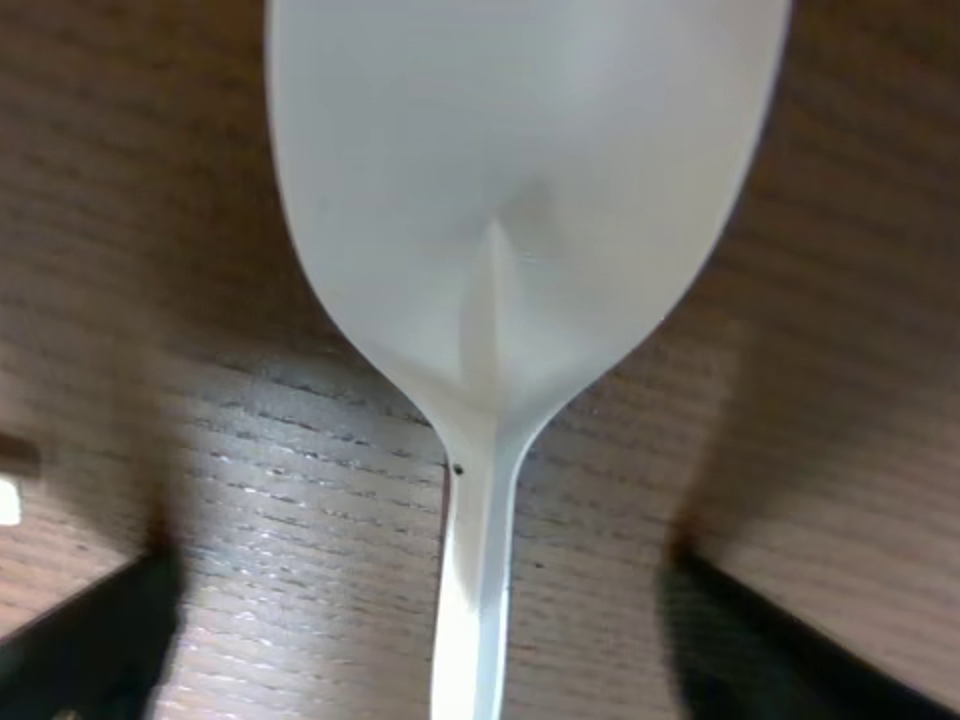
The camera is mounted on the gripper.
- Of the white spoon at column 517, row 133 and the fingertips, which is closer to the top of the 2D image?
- The white spoon at column 517, row 133 is nearer the top of the 2D image than the fingertips.
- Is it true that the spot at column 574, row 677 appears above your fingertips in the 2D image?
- No.
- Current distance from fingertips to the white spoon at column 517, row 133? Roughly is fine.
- About 3 inches from the white spoon at column 517, row 133.
